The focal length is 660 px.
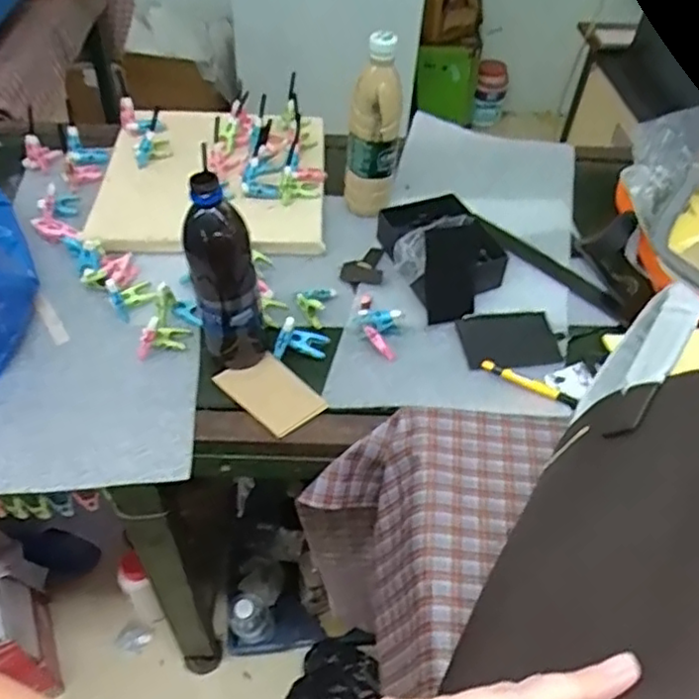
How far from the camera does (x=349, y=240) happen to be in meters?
0.88

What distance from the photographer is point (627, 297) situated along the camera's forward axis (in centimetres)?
86.2

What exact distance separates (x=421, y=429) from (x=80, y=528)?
80.6 cm

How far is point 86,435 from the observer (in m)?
0.64

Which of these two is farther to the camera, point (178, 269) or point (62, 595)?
point (62, 595)

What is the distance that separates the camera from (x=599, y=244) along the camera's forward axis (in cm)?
93.7

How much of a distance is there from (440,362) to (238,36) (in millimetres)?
1717

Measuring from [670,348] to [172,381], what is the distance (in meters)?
0.47

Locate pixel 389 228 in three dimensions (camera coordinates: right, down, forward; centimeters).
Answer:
(5.2, -15.8, 86.2)

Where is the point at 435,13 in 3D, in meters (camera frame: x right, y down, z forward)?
(0.301, -1.181, 2.332)

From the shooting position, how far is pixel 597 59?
1626mm

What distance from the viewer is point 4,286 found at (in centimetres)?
69.9

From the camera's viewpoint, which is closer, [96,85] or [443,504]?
[443,504]

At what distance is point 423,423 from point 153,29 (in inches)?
78.83

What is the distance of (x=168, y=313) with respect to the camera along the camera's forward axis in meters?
0.74

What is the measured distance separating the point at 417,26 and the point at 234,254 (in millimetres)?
1677

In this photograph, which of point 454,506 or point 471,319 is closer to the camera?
point 454,506

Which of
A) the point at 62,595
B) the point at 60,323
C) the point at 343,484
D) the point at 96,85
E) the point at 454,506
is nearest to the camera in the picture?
the point at 454,506

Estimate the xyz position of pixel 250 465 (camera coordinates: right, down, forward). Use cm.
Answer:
(-10.0, 11.9, 67.6)

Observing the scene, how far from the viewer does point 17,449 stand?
2.052 feet

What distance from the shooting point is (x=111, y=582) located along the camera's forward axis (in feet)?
4.08

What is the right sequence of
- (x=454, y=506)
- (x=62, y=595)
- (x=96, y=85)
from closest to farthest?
(x=454, y=506), (x=62, y=595), (x=96, y=85)

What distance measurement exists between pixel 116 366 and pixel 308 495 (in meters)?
0.25
